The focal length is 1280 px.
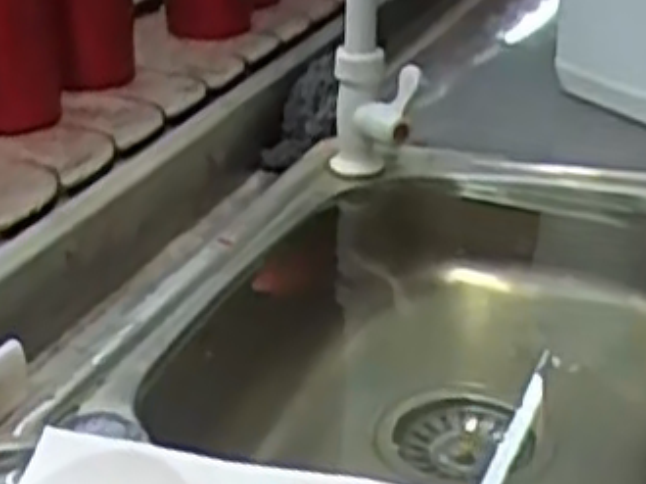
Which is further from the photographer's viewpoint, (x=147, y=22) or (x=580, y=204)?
(x=147, y=22)

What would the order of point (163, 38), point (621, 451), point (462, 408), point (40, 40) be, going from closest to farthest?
point (462, 408)
point (621, 451)
point (40, 40)
point (163, 38)

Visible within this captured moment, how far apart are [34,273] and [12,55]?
29.4 cm

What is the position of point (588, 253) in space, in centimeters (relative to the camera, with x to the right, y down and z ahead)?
(19.9, 0.9, 96.9)

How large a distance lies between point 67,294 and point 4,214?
79 millimetres

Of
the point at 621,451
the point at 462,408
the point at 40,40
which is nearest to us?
the point at 462,408

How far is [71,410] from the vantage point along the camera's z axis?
2.140ft

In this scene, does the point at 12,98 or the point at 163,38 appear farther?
the point at 163,38

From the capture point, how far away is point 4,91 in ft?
3.289

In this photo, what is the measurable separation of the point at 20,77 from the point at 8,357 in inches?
15.70

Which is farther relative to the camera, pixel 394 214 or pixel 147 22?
pixel 147 22

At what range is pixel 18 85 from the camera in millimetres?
1001

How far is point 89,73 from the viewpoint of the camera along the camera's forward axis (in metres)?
1.068

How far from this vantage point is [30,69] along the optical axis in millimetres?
999

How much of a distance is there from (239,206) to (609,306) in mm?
330

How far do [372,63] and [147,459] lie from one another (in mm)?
444

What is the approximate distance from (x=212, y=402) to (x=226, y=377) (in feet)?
0.098

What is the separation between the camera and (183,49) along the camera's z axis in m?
1.190

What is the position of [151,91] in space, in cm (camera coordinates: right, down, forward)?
(-14.5, -12.8, 108.4)

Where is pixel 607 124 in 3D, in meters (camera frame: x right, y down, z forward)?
(0.241, -0.099, 1.093)

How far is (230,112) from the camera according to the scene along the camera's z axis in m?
1.008

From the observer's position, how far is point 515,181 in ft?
3.081

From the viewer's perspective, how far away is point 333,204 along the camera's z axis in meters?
0.918
